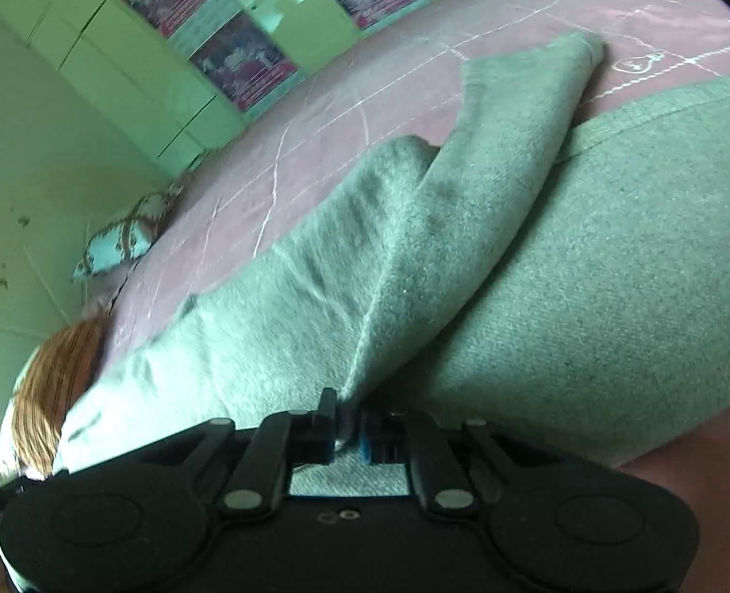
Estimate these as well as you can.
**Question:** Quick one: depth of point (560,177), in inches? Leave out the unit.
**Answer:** 5.4

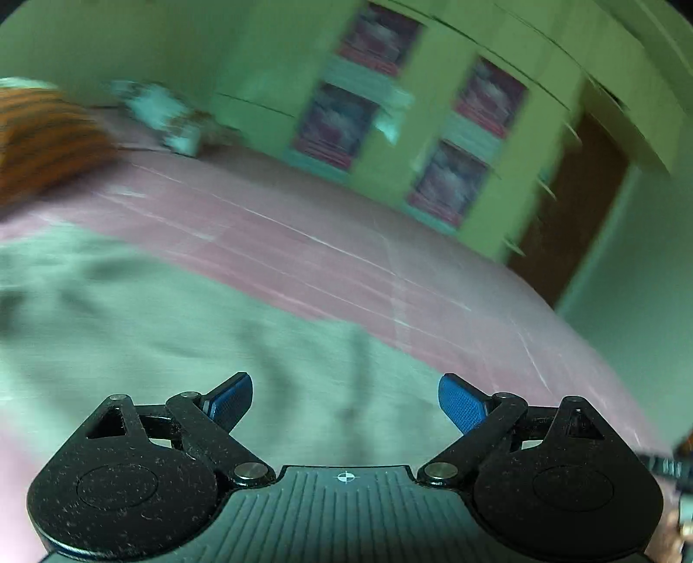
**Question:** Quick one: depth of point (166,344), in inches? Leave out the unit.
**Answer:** 8.4

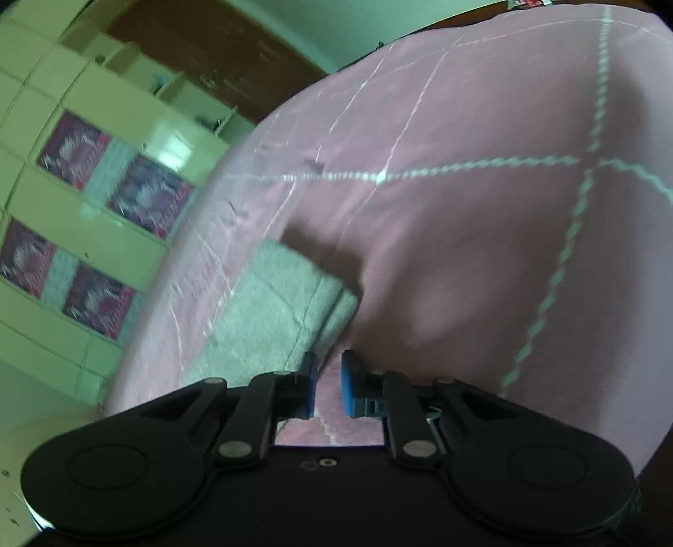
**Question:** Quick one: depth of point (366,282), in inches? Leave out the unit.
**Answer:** 6.2

